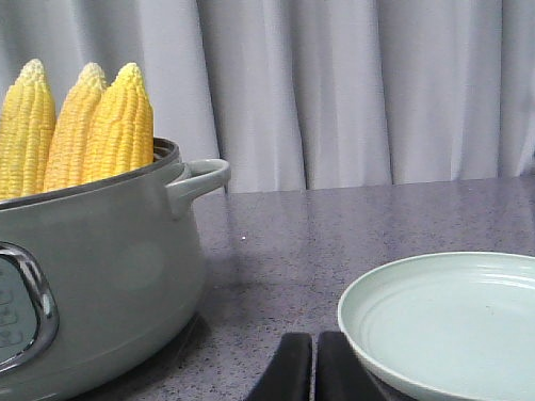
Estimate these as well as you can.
Query: To put the light green plate at <484, 335> where the pot at <88, 271> is, should it go right or left in the photo?
Result: Left
Query: Would you say the claw sits to the right of the corn? (Y/N)
Result: Y
Query: Which vertical direction in the frame gets the corn over to the pot at <88, 271>?
Result: Down
Query: To land on the corn, should the light green plate at <484, 335> move up or down on screen?
Result: Up
